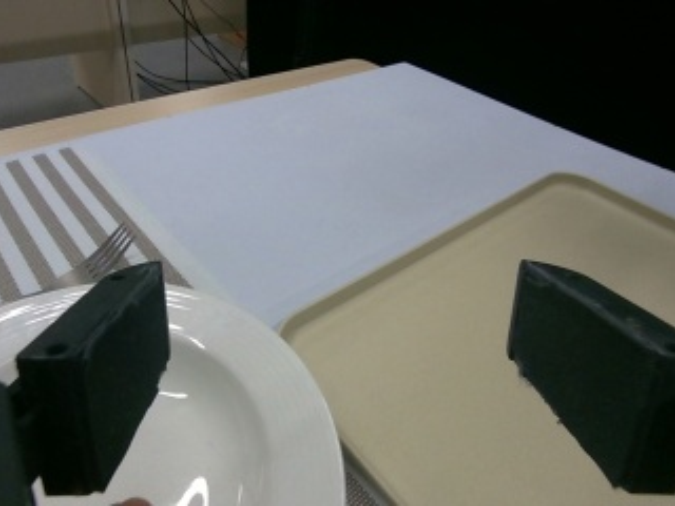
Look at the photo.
Compute the depth of the spot at pixel x=541, y=372 in camera coordinates. Tell me briefly. Close to 9.4 cm.
How far away does the spot at pixel x=560, y=321 sit from the point where this was shot? Tell me briefly. 8.8 cm.
The spot at pixel x=51, y=203 and the spot at pixel x=142, y=460: which one is nearer to the camera? Tell me briefly. the spot at pixel x=142, y=460
Tell me the distance from the viewpoint to the spot at pixel x=325, y=167. Answer in a sentence. It's roughly 44.8 cm from the lens.
